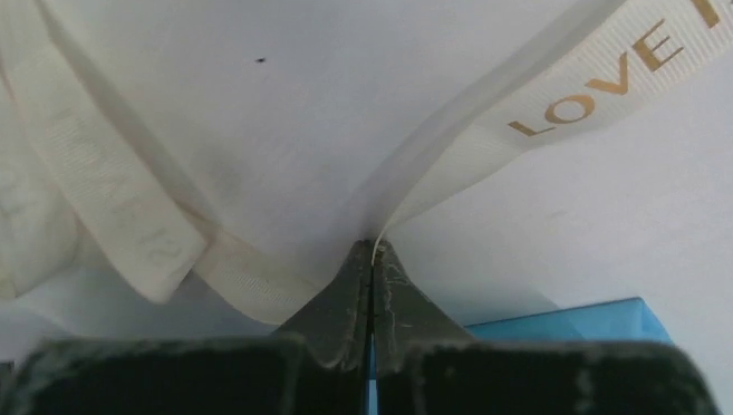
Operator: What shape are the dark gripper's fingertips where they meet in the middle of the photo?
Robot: They taper to a narrow, pointed shape where they meet.
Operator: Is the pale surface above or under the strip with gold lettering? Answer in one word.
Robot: Under
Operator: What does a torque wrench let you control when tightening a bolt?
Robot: The amount of torque applied
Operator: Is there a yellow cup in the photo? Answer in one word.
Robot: No
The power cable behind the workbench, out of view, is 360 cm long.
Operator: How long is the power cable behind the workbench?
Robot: The power cable is 360 cm long.
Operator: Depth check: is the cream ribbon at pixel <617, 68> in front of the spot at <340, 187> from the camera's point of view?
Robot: Yes.
